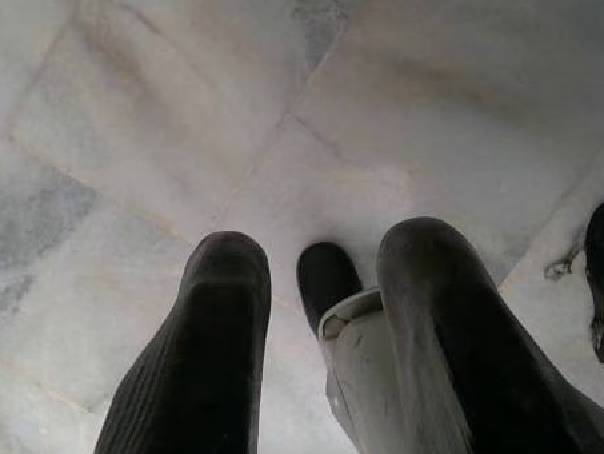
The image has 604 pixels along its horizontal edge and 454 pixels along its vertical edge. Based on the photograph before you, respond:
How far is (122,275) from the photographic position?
64.6 centimetres

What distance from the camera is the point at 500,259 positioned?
642mm

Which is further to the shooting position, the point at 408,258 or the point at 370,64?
the point at 370,64

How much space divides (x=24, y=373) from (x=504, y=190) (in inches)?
24.44

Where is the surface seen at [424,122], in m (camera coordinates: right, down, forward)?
(0.142, -0.122, 0.635)

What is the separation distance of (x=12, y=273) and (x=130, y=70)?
0.285 m

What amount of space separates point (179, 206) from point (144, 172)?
5.7 cm

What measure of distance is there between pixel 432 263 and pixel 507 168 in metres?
0.595

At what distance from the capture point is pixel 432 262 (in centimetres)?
8.6

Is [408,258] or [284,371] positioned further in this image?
[284,371]

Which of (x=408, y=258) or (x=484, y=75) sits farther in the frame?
(x=484, y=75)

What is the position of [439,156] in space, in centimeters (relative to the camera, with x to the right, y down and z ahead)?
(15.9, -8.1, 63.4)

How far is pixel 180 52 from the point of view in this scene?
2.083 ft

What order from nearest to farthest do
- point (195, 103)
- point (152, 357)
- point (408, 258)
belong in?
point (152, 357) → point (408, 258) → point (195, 103)

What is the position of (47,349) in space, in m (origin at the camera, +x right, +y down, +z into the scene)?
(-0.313, 0.150, 0.655)

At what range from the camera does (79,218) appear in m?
0.644

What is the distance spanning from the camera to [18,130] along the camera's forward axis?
63.9cm

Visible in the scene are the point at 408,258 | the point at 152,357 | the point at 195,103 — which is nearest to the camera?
the point at 152,357

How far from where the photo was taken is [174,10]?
2.091 ft

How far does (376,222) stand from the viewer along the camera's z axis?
2.099 ft

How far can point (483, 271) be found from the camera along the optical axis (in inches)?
3.35

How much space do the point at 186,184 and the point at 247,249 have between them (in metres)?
0.551

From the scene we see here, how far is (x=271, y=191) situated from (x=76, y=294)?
267mm
